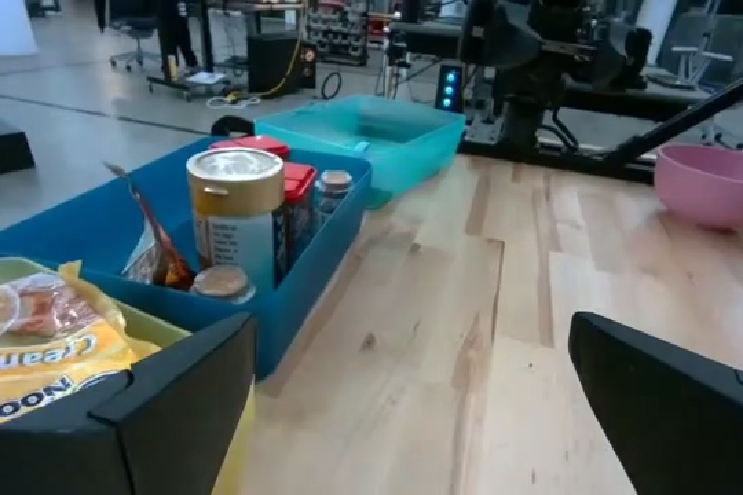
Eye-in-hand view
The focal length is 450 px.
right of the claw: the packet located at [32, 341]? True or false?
False
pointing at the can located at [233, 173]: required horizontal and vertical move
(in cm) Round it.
left by 10, up by 1
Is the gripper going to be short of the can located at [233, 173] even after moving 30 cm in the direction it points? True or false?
False
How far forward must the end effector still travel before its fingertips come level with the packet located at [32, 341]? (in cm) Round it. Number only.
6
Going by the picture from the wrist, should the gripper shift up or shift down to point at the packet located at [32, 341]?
down
